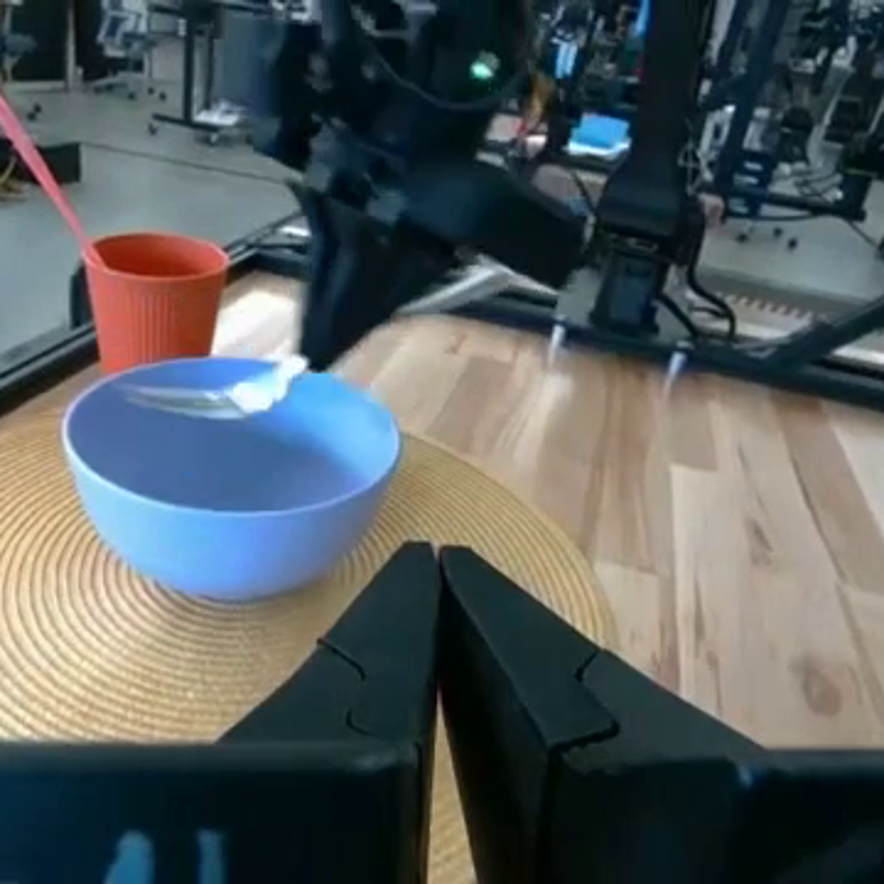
### Bucketing x into two bins where bin 0 is the left half, which does the orange cup fall in, column 0 or column 1?
[A] column 1
[B] column 0
[B]

### Compared with the left side of the image, does the right side show less or more of the blue bowl @ <234, 480>?
[A] more
[B] less
[B]

### Moving the blue bowl @ <234, 480> which way, right or left, would make it less off-centre in the picture?
[A] right
[B] left
[A]

